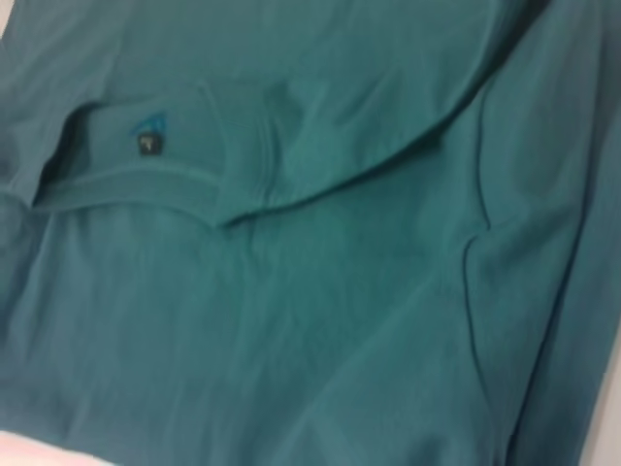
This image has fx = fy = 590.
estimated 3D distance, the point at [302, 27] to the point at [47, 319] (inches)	9.2
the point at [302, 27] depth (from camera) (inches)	13.8
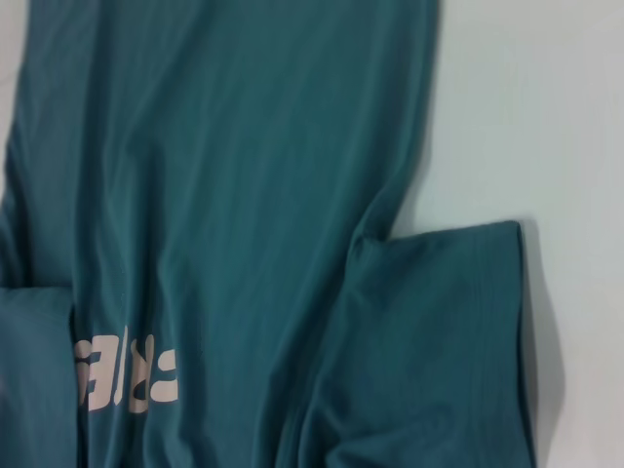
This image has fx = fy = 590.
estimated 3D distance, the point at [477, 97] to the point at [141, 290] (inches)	10.1
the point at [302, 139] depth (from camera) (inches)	13.8
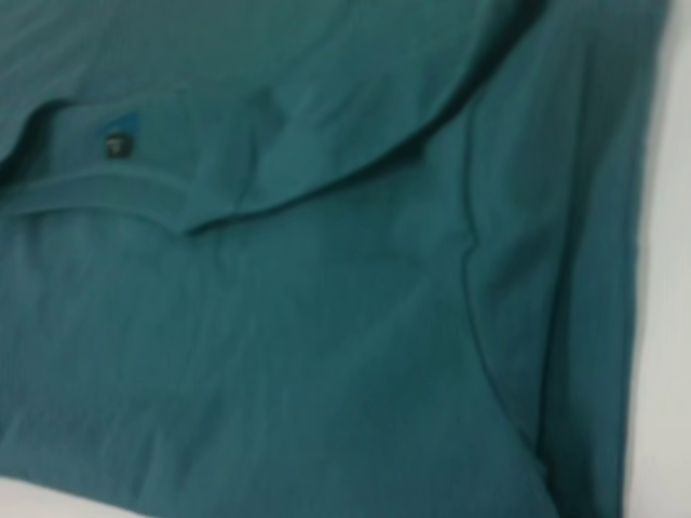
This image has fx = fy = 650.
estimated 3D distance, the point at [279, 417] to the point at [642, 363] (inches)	5.3
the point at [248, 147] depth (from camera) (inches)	13.4
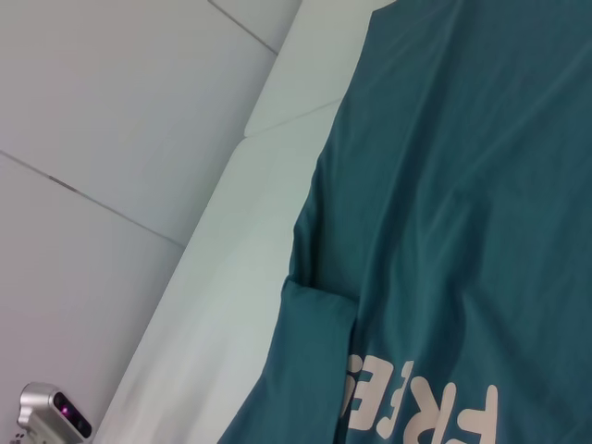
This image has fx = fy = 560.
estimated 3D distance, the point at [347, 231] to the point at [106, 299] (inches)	20.9
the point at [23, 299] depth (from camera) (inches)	33.3
